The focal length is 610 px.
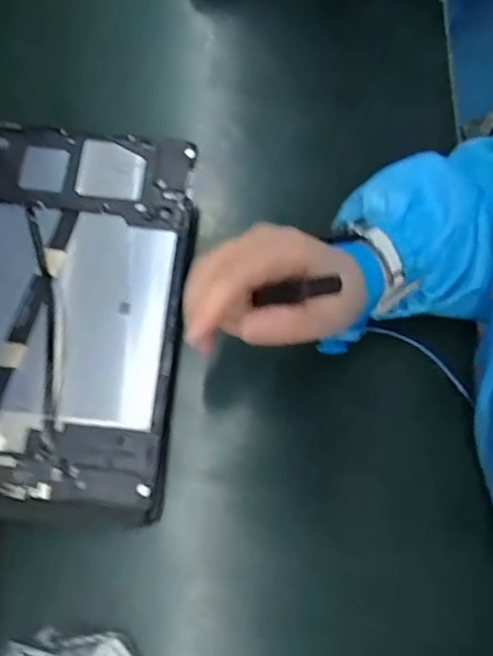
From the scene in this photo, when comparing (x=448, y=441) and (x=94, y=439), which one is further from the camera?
(x=448, y=441)

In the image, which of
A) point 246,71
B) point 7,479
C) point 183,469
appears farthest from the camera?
point 246,71

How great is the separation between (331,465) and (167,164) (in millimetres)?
233

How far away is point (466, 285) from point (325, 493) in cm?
16.7

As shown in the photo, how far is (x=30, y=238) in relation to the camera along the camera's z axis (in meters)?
0.393

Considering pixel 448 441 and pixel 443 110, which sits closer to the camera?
pixel 448 441

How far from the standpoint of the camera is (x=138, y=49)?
525 millimetres

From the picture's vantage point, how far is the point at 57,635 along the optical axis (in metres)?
0.374

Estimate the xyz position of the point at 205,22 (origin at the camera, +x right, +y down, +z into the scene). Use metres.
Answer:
(-0.036, -0.270, 0.535)

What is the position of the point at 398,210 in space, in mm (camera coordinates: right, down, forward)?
(93, -72, 373)

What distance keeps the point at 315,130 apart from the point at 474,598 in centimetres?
37.7

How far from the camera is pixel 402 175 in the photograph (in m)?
0.391

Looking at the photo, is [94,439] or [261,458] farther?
[261,458]

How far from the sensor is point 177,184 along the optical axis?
408mm

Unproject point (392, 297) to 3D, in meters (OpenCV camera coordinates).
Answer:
(0.087, -0.018, 0.366)

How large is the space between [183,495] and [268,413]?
3.10 inches

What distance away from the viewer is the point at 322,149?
1.728 ft

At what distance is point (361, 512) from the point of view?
41.8 centimetres

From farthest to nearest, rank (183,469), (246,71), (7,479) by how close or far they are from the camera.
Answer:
1. (246,71)
2. (183,469)
3. (7,479)

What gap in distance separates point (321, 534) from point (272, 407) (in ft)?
0.301

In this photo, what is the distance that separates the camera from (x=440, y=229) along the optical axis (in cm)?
36.8

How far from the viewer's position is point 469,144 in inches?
16.46

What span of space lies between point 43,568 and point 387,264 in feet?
0.914
